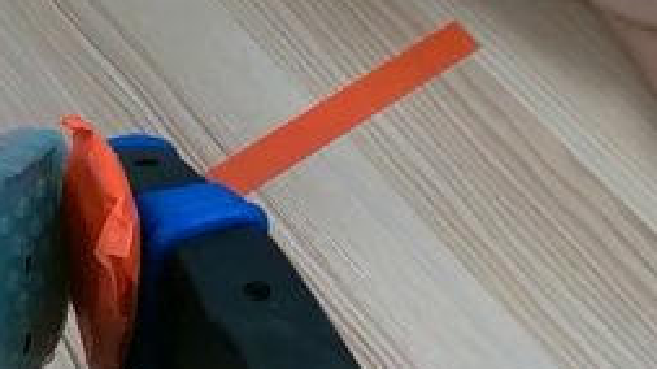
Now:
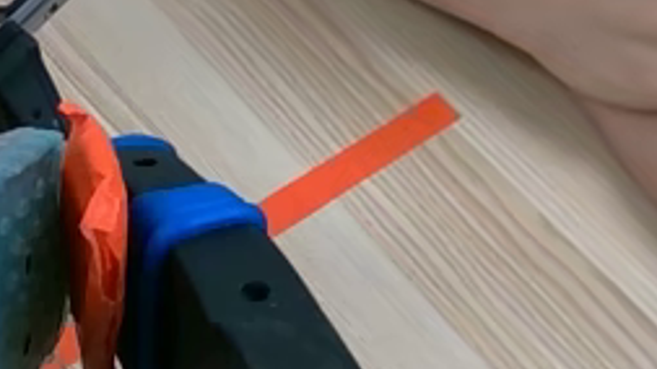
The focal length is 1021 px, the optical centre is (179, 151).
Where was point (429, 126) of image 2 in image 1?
[447, 56]
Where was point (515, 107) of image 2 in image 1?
[540, 36]
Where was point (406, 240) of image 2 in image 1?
[421, 178]
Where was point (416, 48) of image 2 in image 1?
out of view
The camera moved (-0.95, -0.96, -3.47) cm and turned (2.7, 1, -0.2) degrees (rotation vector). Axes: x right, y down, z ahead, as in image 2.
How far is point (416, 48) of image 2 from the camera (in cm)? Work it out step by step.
Same point in image 1: out of view, so can't triangulate
Estimated depth ≈ 56.9 cm
